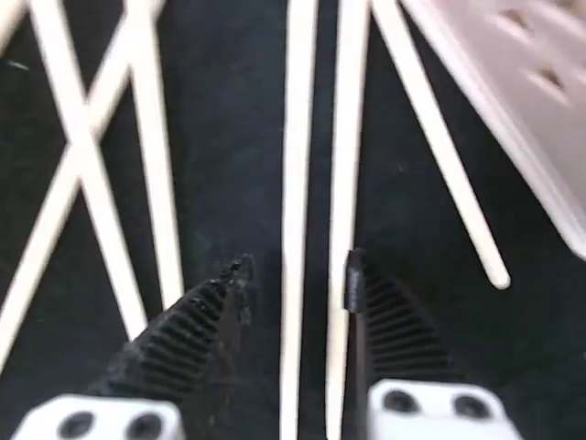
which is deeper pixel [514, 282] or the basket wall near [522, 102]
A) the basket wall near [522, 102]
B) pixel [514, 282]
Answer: B)
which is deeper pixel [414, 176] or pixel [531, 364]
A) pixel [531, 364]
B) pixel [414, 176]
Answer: A)
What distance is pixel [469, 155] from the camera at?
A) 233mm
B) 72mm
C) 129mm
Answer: C)
